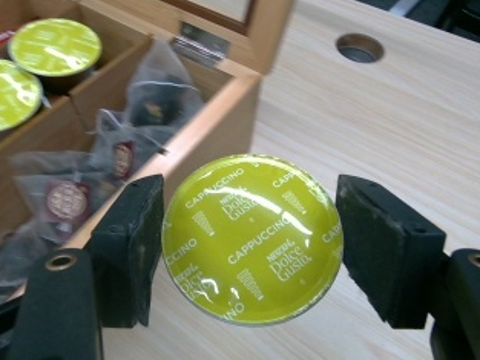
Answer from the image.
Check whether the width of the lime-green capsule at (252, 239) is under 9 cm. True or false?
True.
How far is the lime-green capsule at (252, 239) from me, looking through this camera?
3.4 in.
